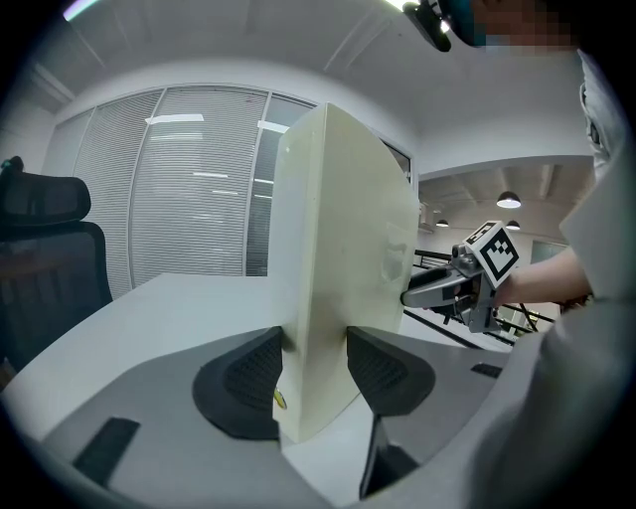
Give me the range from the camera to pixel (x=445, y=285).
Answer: 17.4 cm
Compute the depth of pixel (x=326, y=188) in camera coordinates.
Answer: 7.8 cm
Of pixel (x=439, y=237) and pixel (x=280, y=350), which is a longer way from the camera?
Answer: Pixel (x=439, y=237)
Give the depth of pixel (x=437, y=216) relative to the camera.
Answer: 279.8 cm
